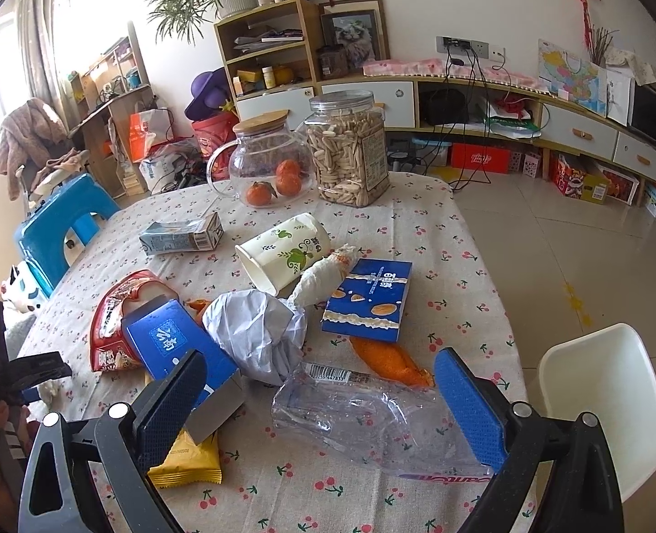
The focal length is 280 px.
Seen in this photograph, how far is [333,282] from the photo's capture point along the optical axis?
24.0cm

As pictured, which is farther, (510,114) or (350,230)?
(510,114)

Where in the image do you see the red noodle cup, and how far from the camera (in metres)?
(113, 314), 0.222 metres

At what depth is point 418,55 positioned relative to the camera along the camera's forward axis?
983mm

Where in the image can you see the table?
(413,223)

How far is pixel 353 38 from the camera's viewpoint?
977 millimetres

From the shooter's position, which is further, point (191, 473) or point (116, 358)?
point (116, 358)

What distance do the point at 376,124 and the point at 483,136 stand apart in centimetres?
96.2

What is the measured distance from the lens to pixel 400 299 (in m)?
0.207

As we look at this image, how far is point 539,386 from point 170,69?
2.033m

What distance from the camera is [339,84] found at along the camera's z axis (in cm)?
94.1

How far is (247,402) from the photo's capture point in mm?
200

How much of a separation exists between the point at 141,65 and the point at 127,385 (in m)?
2.023

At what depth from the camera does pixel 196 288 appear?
0.310 m

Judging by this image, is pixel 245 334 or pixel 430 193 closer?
pixel 245 334

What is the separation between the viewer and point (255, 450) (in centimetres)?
16.9

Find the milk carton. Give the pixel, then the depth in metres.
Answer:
(181,239), 0.338 metres

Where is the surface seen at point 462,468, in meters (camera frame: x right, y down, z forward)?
(0.089, 0.130, 0.131)

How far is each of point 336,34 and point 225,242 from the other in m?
1.227

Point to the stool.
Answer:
[59,232]

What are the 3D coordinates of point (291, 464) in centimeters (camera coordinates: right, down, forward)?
(-2.5, 13.8, 15.9)
